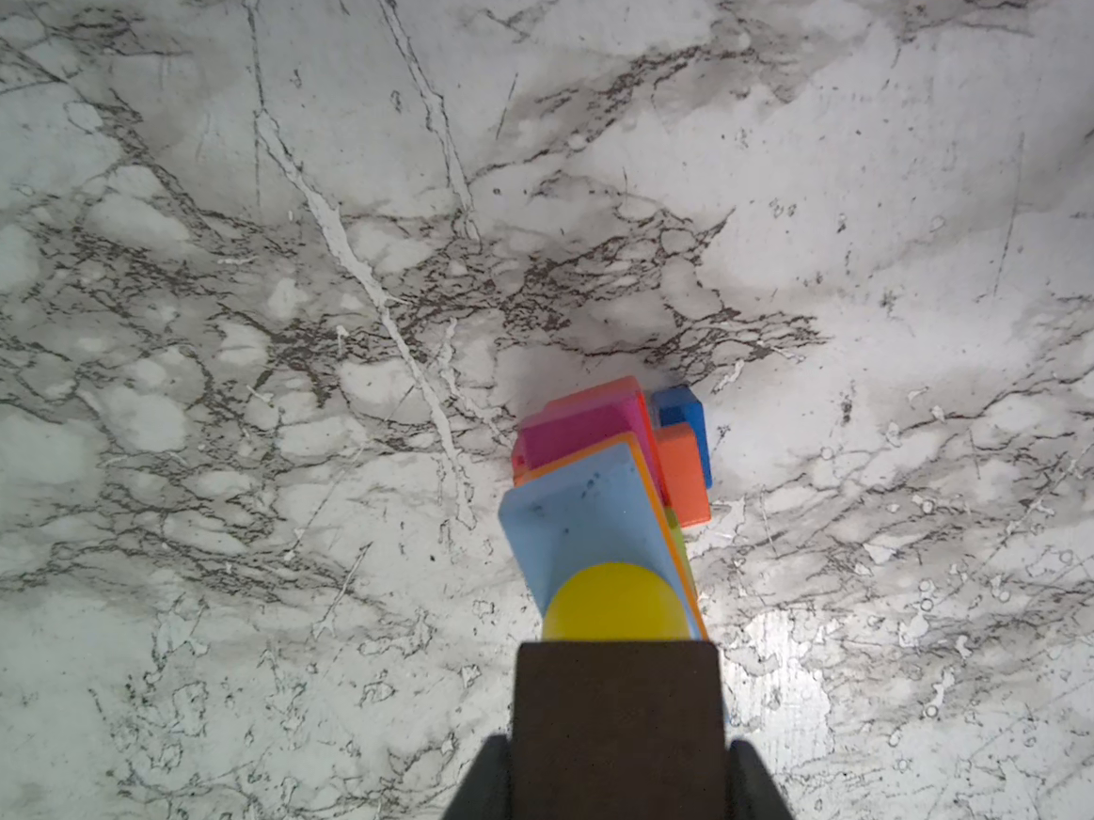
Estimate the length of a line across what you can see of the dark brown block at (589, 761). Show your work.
True span ≈ 2.8 cm
Endpoints: (512, 762), (725, 760)
Apparent span = sqrt((725 - 512)^2 + (762 - 760)^2) = 213 px
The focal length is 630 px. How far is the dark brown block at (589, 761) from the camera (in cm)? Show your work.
Depth = focal length * true span / apparent span = 630 * 2.8 / 213 = 8.3 cm
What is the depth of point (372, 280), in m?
0.231
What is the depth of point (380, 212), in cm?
22.7
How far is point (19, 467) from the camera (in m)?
0.240
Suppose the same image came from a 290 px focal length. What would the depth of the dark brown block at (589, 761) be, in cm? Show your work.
Depth = focal length * true span / apparent span = 290 * 2.8 / 213 = 3.8 cm
